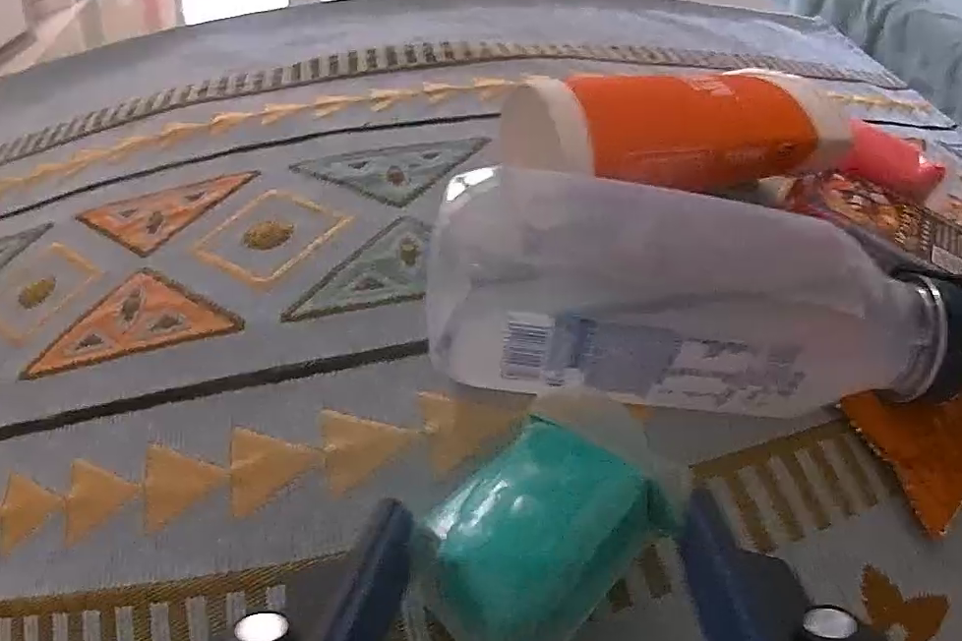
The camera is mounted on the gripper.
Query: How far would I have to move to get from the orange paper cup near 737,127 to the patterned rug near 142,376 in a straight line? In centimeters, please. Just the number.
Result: 20.9
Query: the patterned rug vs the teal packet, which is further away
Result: patterned rug
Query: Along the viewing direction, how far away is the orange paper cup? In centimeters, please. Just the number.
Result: 19.1
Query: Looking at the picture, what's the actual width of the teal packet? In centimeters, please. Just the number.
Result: 3.8
